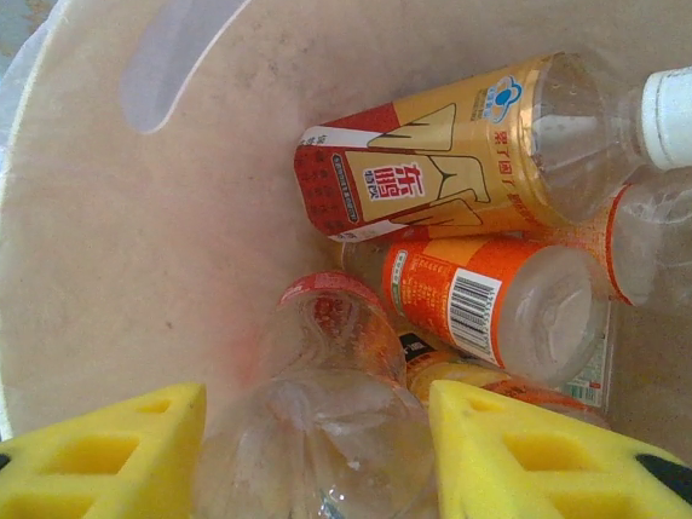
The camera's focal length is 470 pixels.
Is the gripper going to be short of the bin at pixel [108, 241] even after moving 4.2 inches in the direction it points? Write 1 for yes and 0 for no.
0
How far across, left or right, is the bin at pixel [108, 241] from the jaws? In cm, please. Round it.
I'd say 7 centimeters left.
